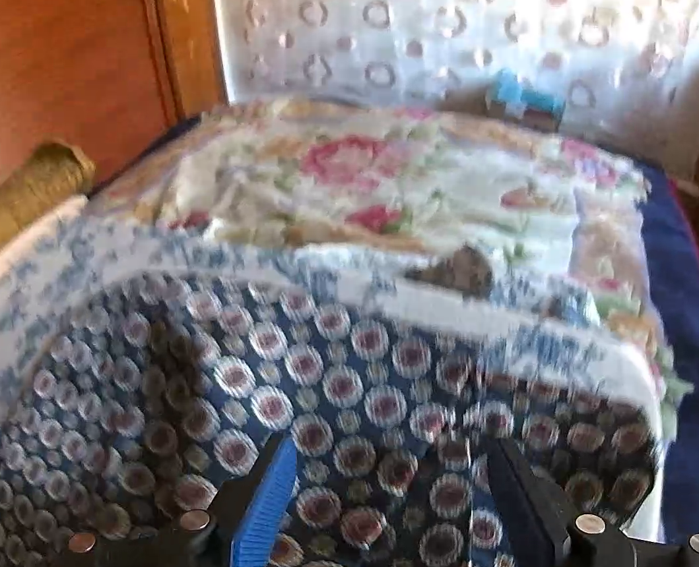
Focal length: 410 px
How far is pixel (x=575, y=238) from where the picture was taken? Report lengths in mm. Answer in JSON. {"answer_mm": 685}
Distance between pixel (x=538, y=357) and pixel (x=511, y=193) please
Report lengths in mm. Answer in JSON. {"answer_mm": 713}
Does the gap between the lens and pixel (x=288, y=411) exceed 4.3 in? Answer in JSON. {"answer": true}
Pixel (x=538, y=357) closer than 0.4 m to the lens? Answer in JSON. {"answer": true}
